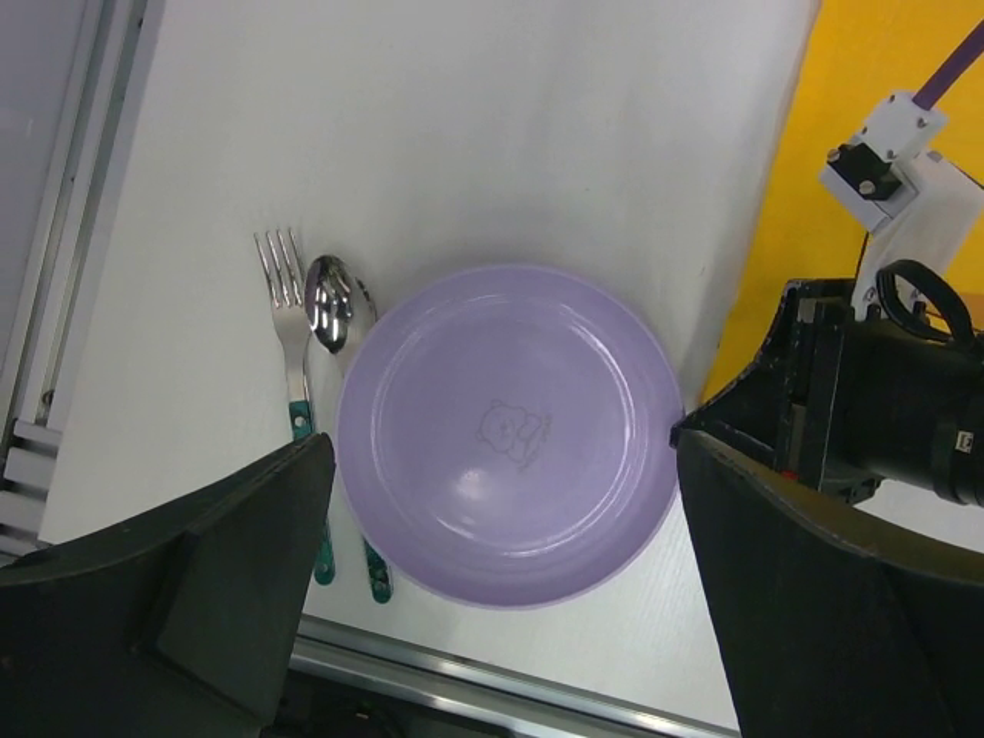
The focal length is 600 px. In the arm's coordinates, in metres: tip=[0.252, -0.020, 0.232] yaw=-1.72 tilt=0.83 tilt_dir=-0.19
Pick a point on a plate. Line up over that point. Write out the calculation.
Plate: pixel (511, 406)
Where the gripper would land: (495, 388)
Offset right in the image ≈ 0.009 m
Offset up in the image ≈ -0.012 m
Image right, in the arm's axes = (cos(yaw), sin(yaw)) = (cos(-1.72), sin(-1.72)) = (-0.149, -0.989)
Image up, in the arm's axes = (-sin(yaw), cos(yaw)) = (0.989, -0.149)
Move = offset right × image right + offset up × image up = 0.009 × (-0.149, -0.989) + (-0.012) × (0.989, -0.149) = (-0.013, -0.007) m
Goal = tip + move = (0.252, -0.020) + (-0.013, -0.007) = (0.239, -0.027) m
Length of the move = √((-0.013)² + (-0.007)²) = 0.015 m
Lined up before moving (within 0.02 m)? 0.015 < 0.02, so yes
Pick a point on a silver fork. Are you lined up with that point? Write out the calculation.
Silver fork: pixel (282, 262)
Where the gripper would land: (495, 388)
Offset right in the image ≈ -0.128 m
Offset up in the image ≈ 0.077 m
Image right, in the arm's axes = (cos(yaw), sin(yaw)) = (cos(-1.72), sin(-1.72)) = (-0.149, -0.989)
Image up, in the arm's axes = (-sin(yaw), cos(yaw)) = (0.989, -0.149)
Move = offset right × image right + offset up × image up = -0.128 × (-0.149, -0.989) + 0.077 × (0.989, -0.149) = (0.095, 0.115) m
Goal = tip + move = (0.252, -0.020) + (0.095, 0.115) = (0.347, 0.095) m
Length of the move = √(0.095² + 0.115²) = 0.149 m
Lined up (within 0.02 m)? 0.149 ≥ 0.02, so no
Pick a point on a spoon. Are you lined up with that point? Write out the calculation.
Spoon: pixel (340, 306)
Where the gripper would land: (495, 388)
Offset right in the image ≈ -0.091 m
Offset up in the image ≈ 0.050 m
Image right, in the arm's axes = (cos(yaw), sin(yaw)) = (cos(-1.72), sin(-1.72)) = (-0.149, -0.989)
Image up, in the arm's axes = (-sin(yaw), cos(yaw)) = (0.989, -0.149)
Move = offset right × image right + offset up × image up = -0.091 × (-0.149, -0.989) + 0.050 × (0.989, -0.149) = (0.063, 0.083) m
Goal = tip + move = (0.252, -0.020) + (0.063, 0.083) = (0.315, 0.063) m
Length of the move = √(0.063² + 0.083²) = 0.104 m
Lined up (within 0.02 m)? 0.104 ≥ 0.02, so no
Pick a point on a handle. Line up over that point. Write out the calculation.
Handle: pixel (302, 423)
Where the gripper would land: (495, 388)
Offset right in the image ≈ -0.116 m
Offset up in the image ≈ -0.020 m
Image right, in the arm's axes = (cos(yaw), sin(yaw)) = (cos(-1.72), sin(-1.72)) = (-0.149, -0.989)
Image up, in the arm's axes = (-sin(yaw), cos(yaw)) = (0.989, -0.149)
Move = offset right × image right + offset up × image up = -0.116 × (-0.149, -0.989) + (-0.020) × (0.989, -0.149) = (-0.002, 0.118) m
Goal = tip + move = (0.252, -0.020) + (-0.002, 0.118) = (0.250, 0.098) m
Length of the move = √((-0.002)² + 0.118²) = 0.118 m
Lined up before moving (within 0.02 m)? 0.118 ≥ 0.02, so no
